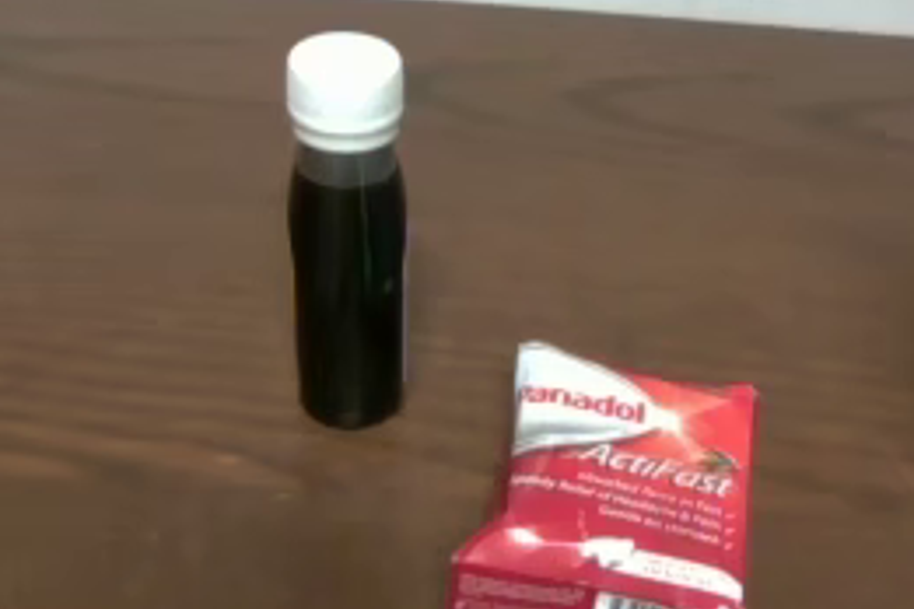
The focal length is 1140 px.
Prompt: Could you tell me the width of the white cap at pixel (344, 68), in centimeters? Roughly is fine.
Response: 3 centimeters.

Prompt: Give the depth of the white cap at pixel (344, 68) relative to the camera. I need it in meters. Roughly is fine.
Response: 0.28 meters.

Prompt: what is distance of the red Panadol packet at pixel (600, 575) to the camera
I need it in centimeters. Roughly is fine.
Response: 27 centimeters.

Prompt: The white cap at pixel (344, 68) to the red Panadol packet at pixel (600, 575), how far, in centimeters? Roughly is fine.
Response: 14 centimeters.

